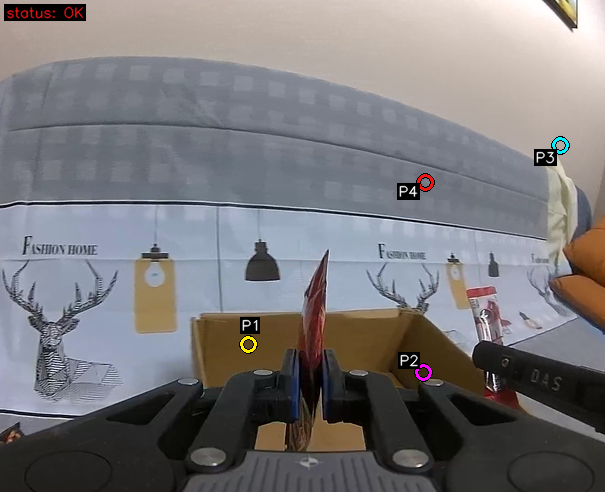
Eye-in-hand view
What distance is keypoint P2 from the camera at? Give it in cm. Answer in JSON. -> {"value_cm": 40.5}
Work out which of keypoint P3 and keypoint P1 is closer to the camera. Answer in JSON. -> {"value": "keypoint P1"}
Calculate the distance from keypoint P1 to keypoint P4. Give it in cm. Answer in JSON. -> {"value_cm": 54.4}
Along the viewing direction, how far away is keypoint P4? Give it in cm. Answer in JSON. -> {"value_cm": 71.8}
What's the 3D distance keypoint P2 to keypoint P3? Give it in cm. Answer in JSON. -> {"value_cm": 131.6}
